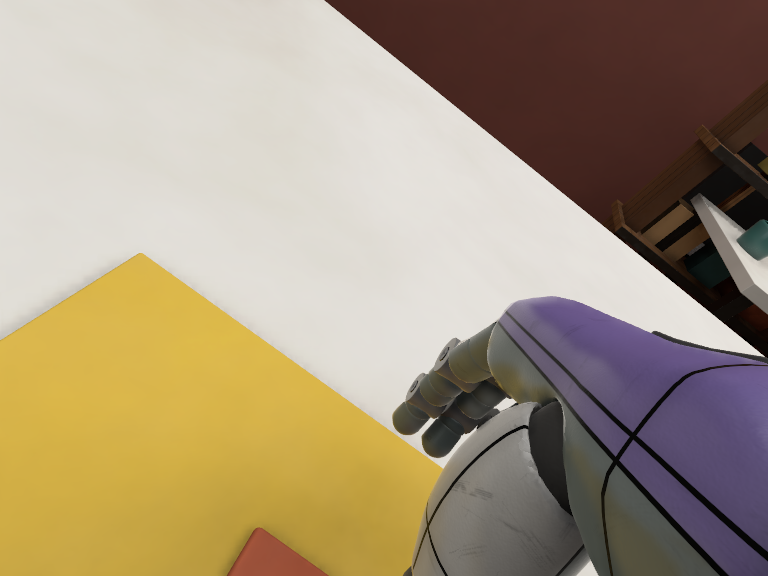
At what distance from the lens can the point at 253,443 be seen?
8.73 inches

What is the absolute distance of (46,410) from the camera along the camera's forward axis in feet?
0.61

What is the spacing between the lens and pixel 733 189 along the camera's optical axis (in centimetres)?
215.9

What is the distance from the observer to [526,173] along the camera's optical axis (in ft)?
2.49

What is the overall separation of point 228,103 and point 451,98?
7.796 feet

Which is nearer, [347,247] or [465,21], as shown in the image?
[347,247]

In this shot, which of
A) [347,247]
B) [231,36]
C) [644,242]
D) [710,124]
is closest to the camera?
[347,247]

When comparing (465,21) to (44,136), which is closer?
(44,136)

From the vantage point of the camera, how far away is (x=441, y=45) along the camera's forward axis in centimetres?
243.9

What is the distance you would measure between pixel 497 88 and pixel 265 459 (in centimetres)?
260.2

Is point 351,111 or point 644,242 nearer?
point 351,111

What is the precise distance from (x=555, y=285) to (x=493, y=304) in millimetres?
143

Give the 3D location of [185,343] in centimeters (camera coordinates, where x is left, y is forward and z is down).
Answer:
(10.2, 23.6, 2.9)

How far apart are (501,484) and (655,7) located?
266.2cm

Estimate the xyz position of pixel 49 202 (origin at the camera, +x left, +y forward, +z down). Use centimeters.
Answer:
(19.0, 25.9, -4.9)

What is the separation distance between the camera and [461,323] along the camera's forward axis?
396 mm

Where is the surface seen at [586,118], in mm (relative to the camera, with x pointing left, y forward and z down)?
(-1058, 2383, -885)

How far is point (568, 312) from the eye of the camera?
4.33 inches

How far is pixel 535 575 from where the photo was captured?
0.08m

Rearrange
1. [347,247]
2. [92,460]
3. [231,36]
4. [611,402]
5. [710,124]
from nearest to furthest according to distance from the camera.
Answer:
[611,402] < [92,460] < [347,247] < [231,36] < [710,124]

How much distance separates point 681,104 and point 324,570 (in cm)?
269.2

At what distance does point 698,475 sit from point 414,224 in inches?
16.32

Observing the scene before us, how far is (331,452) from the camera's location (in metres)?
0.24
